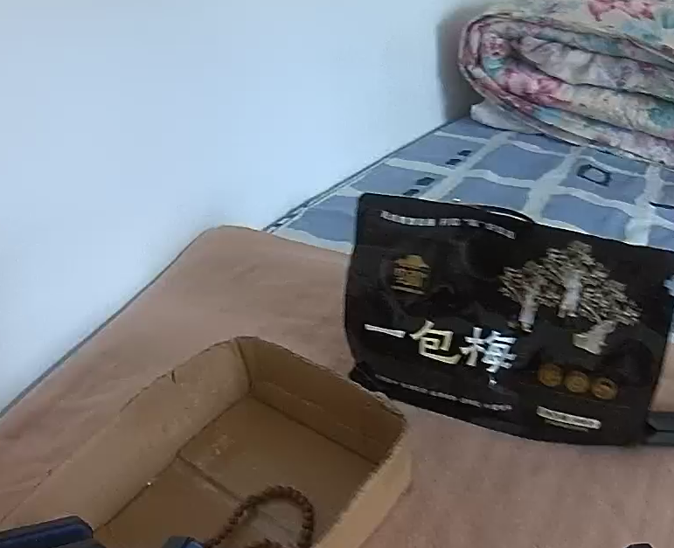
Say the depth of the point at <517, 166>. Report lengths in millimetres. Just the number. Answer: 853
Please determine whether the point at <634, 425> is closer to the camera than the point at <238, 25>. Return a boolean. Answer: True
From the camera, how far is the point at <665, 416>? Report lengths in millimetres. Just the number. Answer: 333
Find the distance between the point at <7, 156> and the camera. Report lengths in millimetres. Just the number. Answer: 423
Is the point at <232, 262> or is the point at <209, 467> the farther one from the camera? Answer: point at <232, 262>
